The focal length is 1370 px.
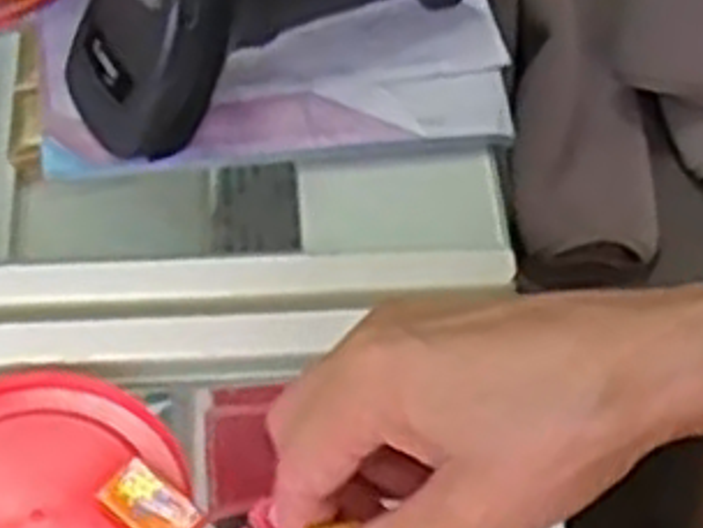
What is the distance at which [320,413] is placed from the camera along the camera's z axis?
0.37 meters

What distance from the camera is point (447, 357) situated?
352 mm

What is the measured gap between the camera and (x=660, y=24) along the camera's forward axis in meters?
1.08

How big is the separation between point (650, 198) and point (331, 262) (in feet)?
2.00

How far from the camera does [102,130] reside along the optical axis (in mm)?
532

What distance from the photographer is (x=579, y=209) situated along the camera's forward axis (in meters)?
1.04

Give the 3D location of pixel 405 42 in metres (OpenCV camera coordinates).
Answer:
(0.023, -0.094, 0.585)

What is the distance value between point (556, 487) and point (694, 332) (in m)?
0.05

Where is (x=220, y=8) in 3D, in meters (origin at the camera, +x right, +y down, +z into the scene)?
(-0.048, -0.094, 0.505)

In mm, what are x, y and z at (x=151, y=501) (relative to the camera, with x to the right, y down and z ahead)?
(-66, 78, 446)

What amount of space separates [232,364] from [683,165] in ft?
2.30

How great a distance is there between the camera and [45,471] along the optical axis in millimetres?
461

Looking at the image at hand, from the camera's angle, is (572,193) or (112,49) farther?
(572,193)

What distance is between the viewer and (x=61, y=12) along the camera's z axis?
0.56 metres

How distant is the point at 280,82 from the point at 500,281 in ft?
0.41

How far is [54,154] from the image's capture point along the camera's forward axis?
536 millimetres

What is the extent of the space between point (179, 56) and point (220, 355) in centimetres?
11.3

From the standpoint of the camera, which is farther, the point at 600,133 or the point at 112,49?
the point at 600,133

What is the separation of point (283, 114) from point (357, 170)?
0.125ft

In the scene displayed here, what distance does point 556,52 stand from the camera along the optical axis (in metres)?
1.07
